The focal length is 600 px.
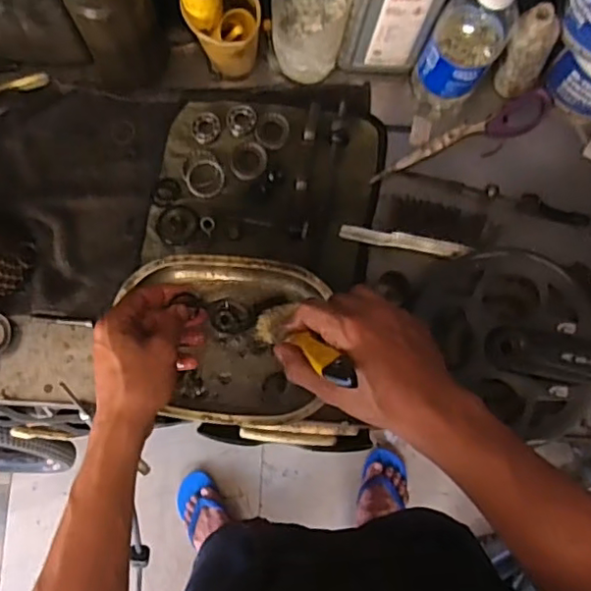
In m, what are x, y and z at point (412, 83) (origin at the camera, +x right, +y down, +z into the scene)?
(0.117, -0.218, 0.664)

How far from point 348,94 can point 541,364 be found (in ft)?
1.079

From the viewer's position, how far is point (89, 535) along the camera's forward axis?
1.314 ft

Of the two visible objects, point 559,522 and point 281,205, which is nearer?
point 559,522

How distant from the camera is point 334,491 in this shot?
53.96 inches

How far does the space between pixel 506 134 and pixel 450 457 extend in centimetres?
38.2

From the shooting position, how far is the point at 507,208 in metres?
0.646

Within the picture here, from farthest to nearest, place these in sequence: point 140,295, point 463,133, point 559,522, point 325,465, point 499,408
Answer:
point 325,465, point 463,133, point 499,408, point 140,295, point 559,522

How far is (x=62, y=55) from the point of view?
0.616 m

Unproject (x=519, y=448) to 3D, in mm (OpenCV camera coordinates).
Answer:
(151, 106, 426)

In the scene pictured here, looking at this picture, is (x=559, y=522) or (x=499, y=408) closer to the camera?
(x=559, y=522)

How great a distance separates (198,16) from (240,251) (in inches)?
8.67

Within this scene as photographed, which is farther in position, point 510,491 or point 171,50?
point 171,50

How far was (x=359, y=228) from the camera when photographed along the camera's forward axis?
622 mm

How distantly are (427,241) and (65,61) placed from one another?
42.1 centimetres

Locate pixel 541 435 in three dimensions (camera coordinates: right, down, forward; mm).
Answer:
(214, 126, 554)

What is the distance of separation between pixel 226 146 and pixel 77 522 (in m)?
0.394

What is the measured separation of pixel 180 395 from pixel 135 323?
10.5 cm

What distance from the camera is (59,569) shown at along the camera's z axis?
15.14 inches

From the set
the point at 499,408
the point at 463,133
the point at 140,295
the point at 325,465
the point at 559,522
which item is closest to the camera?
the point at 559,522

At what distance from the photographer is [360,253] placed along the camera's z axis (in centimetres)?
61.7

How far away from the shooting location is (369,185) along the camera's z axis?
2.086 feet

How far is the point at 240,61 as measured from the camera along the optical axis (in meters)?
0.597
